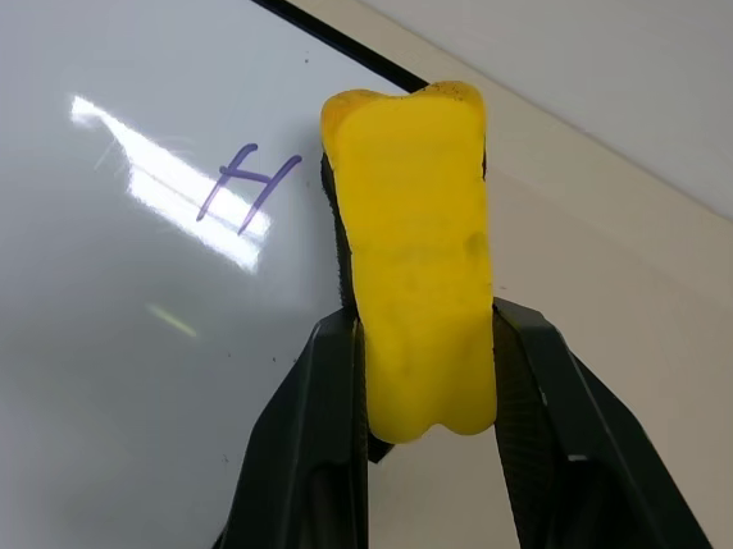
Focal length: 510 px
Tell me how far it is between point column 237, row 499 and the yellow eraser near column 411, row 289.
around 4.3 cm
Please estimate how far point column 374, row 140 lies from point column 478, row 320.
around 3.8 cm
Depth to the yellow eraser near column 411, row 289, please.
around 8.8 cm
Where along the depth axis is point column 374, row 140, counting from the camera?
around 9.3 cm
what is distance of point column 478, row 320 to the camera
around 9.0 cm
